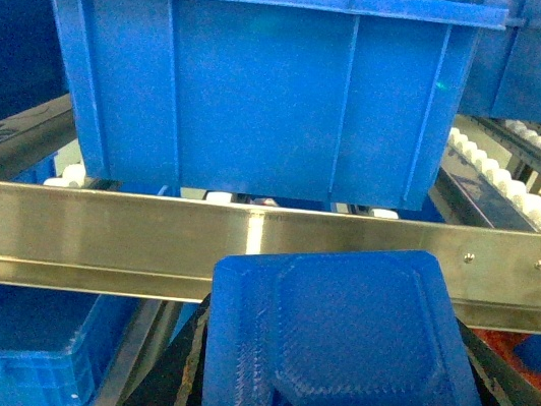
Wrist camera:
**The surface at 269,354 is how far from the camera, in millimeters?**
Approx. 65 mm.

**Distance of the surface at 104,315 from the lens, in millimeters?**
Approx. 777 mm.

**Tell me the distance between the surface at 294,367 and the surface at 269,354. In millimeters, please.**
Approx. 4 mm.

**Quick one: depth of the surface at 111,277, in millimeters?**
Approx. 342 mm.

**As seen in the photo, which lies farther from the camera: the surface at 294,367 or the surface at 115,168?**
The surface at 115,168.

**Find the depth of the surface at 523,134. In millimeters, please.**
Approx. 689 mm.

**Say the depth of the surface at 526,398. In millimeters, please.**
Approx. 64 mm.

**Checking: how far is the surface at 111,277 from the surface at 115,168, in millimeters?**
Approx. 93 mm.

